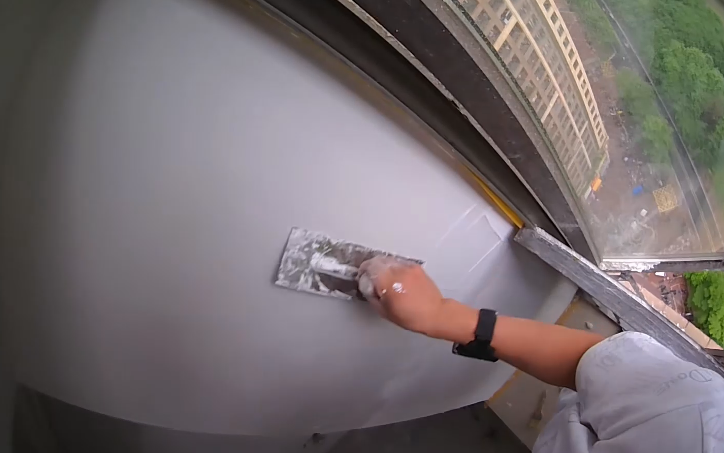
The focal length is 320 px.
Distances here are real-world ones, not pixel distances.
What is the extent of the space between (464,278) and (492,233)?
0.347ft

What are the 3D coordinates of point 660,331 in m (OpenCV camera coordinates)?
(0.476, 0.182, 0.317)

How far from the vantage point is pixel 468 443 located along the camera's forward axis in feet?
5.421

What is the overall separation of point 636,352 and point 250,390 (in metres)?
0.546

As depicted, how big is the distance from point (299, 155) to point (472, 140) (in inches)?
9.09

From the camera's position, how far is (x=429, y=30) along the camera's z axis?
21.3 cm

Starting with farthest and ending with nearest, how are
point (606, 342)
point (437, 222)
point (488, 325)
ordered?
point (437, 222) > point (488, 325) > point (606, 342)

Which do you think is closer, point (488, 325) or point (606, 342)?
point (606, 342)

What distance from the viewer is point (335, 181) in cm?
38.6

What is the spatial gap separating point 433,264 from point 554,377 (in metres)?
0.287

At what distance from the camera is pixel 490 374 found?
1040 millimetres

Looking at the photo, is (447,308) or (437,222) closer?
(447,308)

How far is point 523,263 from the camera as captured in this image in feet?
2.364

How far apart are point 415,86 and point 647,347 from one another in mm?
391

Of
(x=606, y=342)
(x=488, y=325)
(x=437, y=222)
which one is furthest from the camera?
(x=437, y=222)

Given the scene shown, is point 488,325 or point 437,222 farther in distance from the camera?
point 437,222

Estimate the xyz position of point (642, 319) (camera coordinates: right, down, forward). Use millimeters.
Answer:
(455, 163, 351)

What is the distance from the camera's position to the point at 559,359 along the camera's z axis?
313 millimetres

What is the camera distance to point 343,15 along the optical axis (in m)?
0.263

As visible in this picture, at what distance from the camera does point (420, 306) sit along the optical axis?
0.381 metres

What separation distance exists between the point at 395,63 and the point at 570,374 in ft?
1.415

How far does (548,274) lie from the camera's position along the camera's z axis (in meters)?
0.853

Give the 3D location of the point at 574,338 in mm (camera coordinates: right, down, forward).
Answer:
(252, 139, 302)
